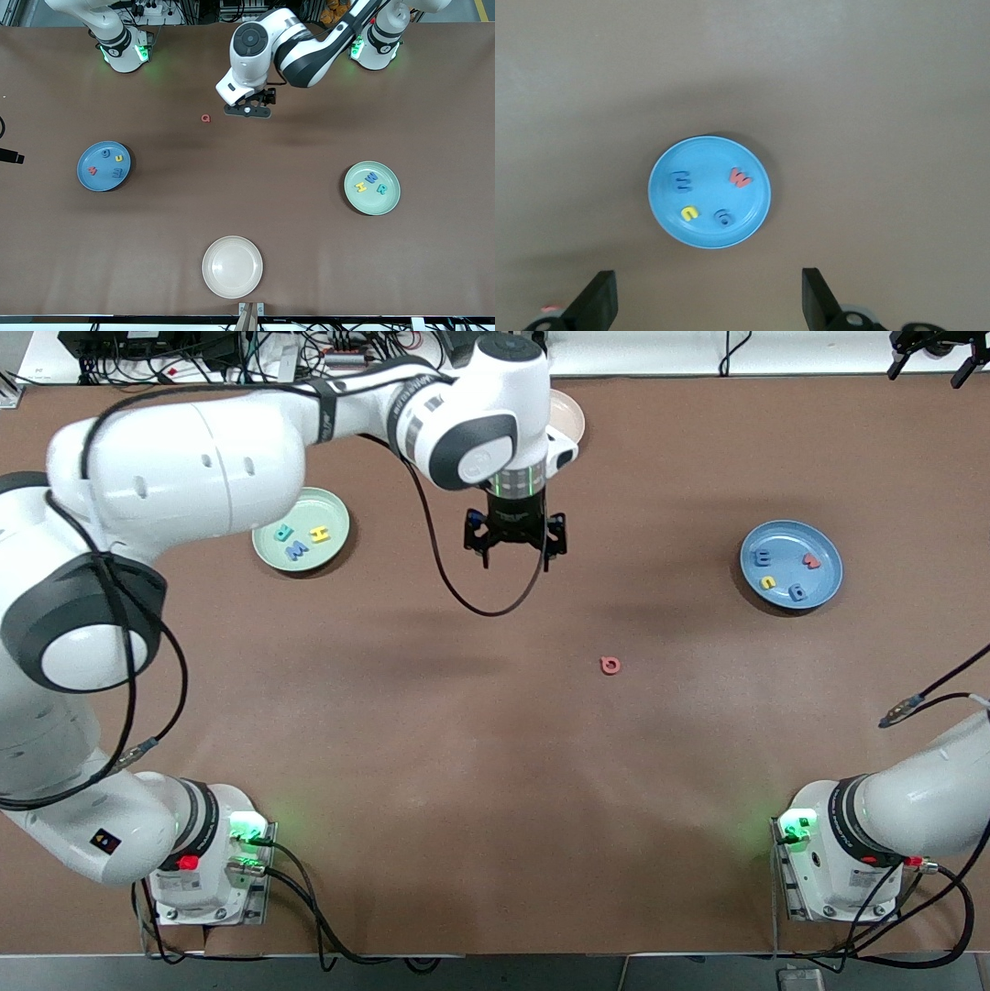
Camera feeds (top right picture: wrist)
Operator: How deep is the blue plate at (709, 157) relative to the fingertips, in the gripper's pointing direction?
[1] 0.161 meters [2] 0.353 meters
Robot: [2]
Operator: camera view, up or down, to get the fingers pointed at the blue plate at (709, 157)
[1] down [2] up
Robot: [2]
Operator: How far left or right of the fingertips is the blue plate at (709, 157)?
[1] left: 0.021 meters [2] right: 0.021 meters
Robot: [1]
